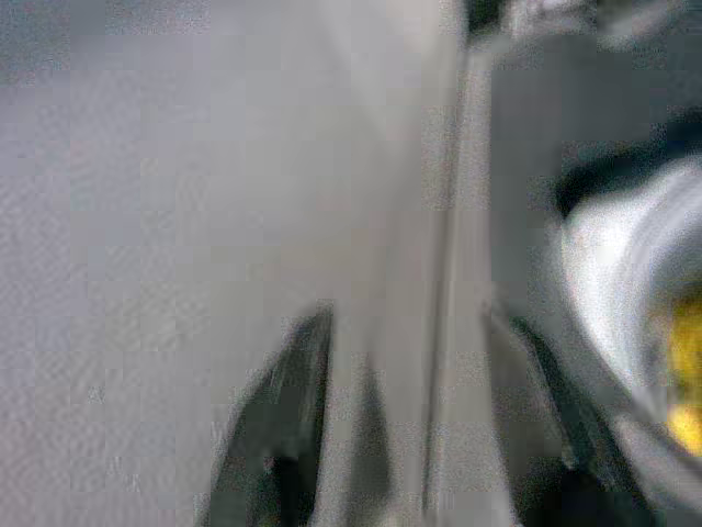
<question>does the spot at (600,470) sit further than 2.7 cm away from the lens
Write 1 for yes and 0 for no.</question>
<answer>1</answer>
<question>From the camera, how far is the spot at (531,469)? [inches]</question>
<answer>It's 2.9 in away.</answer>
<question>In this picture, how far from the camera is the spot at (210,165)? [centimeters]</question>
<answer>Its depth is about 15.0 cm.</answer>
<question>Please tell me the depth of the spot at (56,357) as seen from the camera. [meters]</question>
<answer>Somewhere near 0.105 m.</answer>
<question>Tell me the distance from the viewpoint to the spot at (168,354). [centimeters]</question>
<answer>Around 12.1 cm.</answer>
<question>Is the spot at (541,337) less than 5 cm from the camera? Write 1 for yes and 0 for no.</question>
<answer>0</answer>
